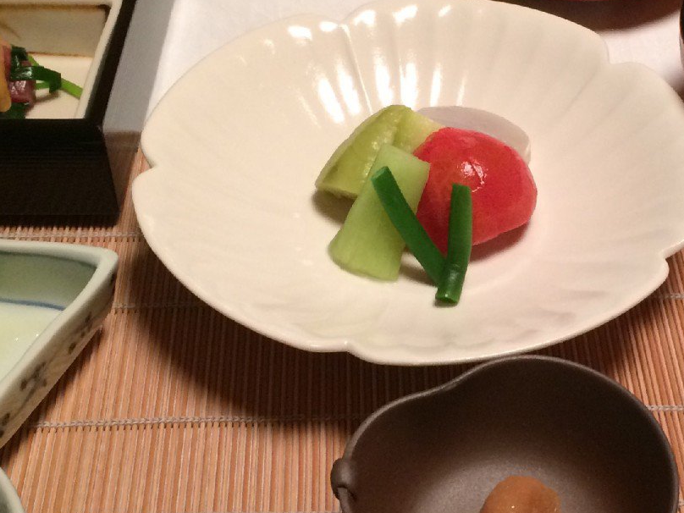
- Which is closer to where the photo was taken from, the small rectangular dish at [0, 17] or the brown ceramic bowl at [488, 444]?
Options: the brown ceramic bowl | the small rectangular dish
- the brown ceramic bowl
